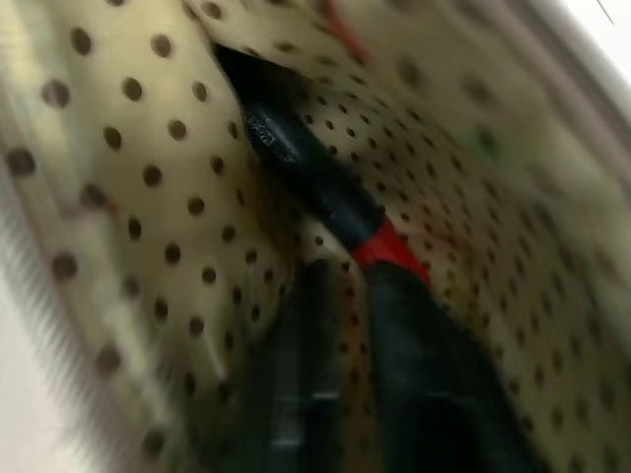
Relative to the camera, the red-and-black marker located at (307, 177) sits at a depth of 10.3 cm.
The distance between the lens and the spot at (372, 164) is 11.6 cm.
Between the spot at (456, 275) and the spot at (245, 293), the greater distance from the camera belongs to the spot at (456, 275).
From the lens, the spot at (127, 63) is about 6.4 cm away.
The distance from the camera to the spot at (204, 286) is 7.4 cm.
